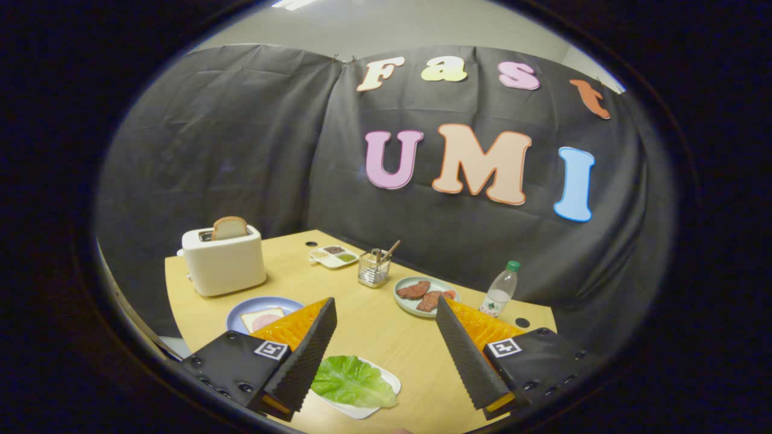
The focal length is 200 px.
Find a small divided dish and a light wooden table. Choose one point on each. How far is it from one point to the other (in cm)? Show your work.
Small divided dish: at (333, 255), depth: about 72.1 cm
Light wooden table: at (374, 328), depth: about 40.8 cm
Difference across the image: about 23.1 cm
Depth difference = 72.1 - 40.8 = 31.3 cm
Total distance = sqrt(difference across the image^2 + depth difference^2) = sqrt(23.1^2 + 31.3^2) = 38.9 cm
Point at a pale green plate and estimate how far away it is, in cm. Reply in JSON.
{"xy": [405, 303], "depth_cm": 52.0}
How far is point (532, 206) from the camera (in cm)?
56.4
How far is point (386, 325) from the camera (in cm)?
42.5
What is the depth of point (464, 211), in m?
0.69
